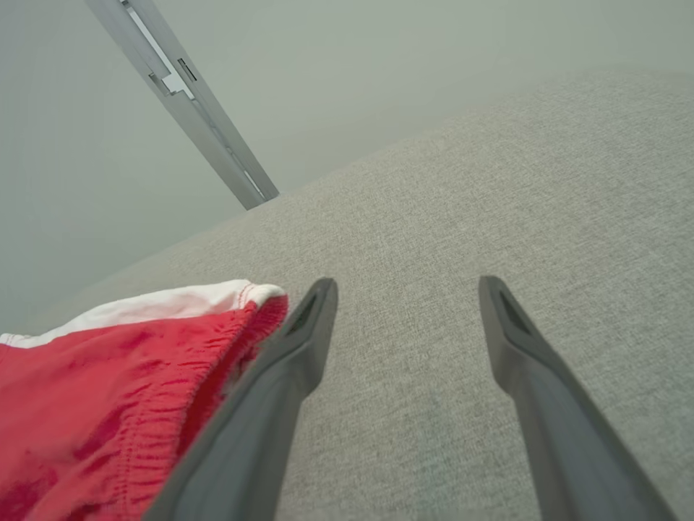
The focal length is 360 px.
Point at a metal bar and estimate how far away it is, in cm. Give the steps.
Pixel: (185, 102)
Edge pixels: (166, 109), (204, 80)
Size in the image = √((204 − 166)² + (109 − 80)²) = 48 px
True size ≈ 7.7 cm
Depth = focal length × true size / size in the image = 360 × 7.7 / 48 = 57.8 cm
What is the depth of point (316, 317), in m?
0.092
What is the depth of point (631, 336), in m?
0.134
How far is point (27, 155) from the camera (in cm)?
55.2
